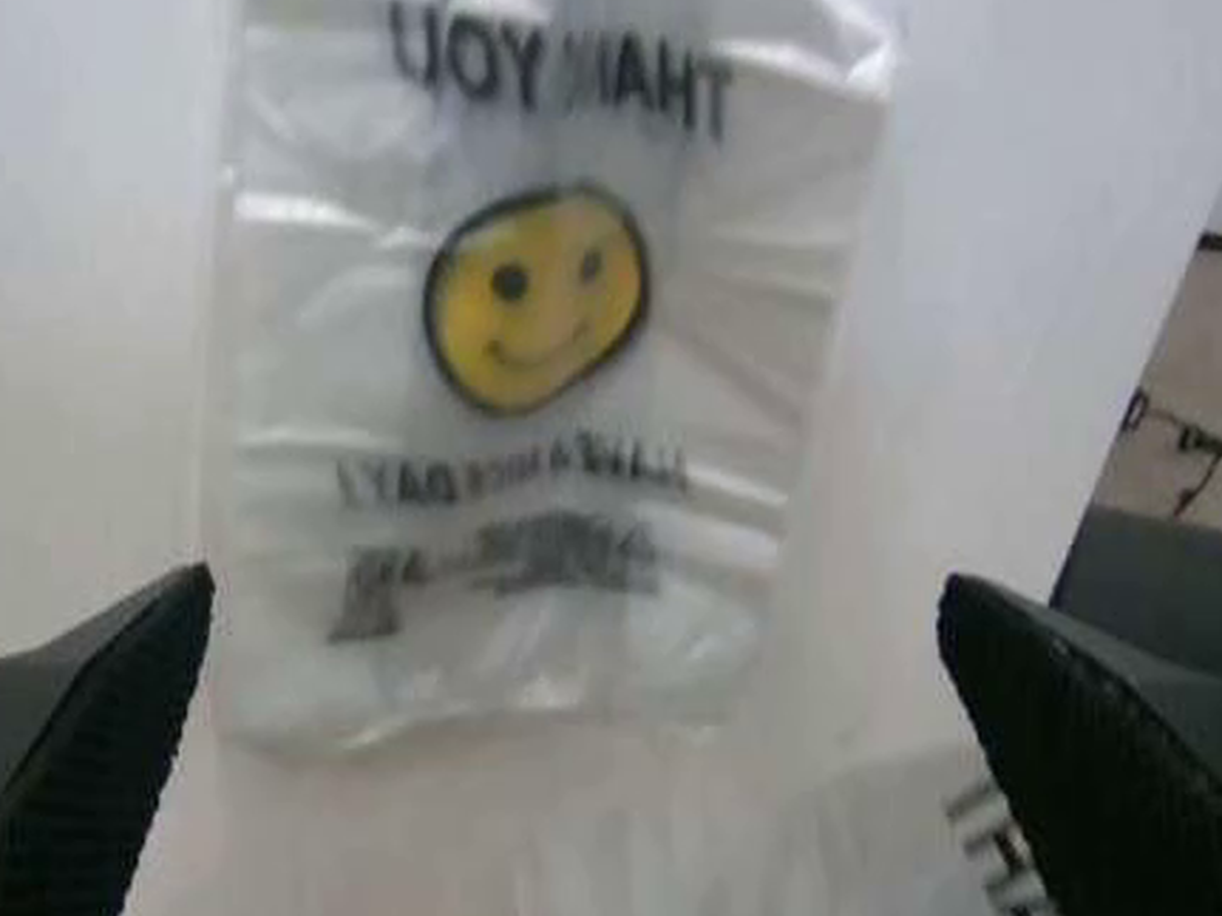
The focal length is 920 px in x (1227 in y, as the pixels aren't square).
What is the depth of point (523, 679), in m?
0.533
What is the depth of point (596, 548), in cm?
52.5
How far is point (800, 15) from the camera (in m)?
0.395
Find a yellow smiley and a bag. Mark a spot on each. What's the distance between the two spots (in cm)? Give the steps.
Yellow smiley: pixel (540, 279), depth ≈ 43.3 cm
Bag: pixel (551, 151), depth ≈ 40.9 cm
Difference in the image plane ≈ 3.7 cm
Depth difference = 43.3 − 40.9 = 2.4 cm
Distance = √(difference in the image plane² + depth difference²) = √(3.7² + 2.4²) = 4.4 cm
